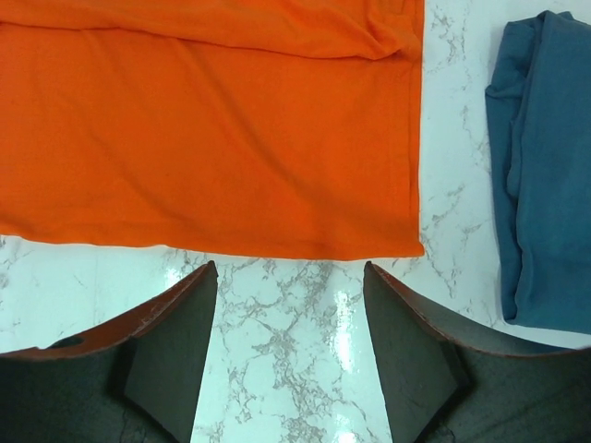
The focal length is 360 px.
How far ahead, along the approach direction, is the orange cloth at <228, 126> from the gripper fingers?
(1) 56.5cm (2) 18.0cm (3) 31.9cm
2
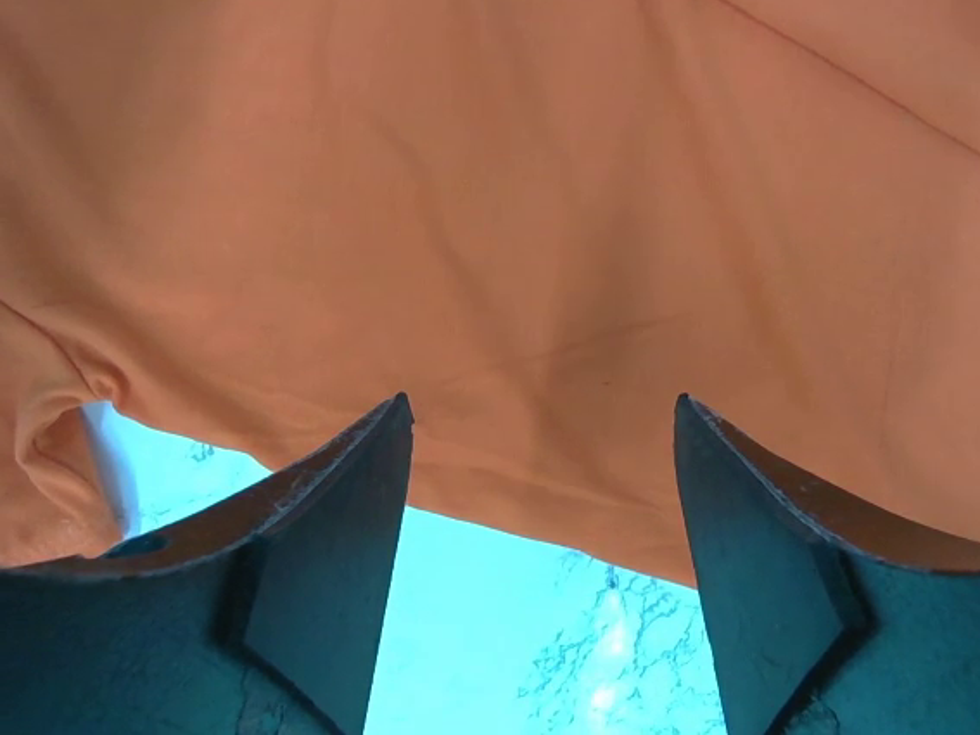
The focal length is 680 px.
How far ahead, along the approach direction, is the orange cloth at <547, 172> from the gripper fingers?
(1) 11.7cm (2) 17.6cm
1
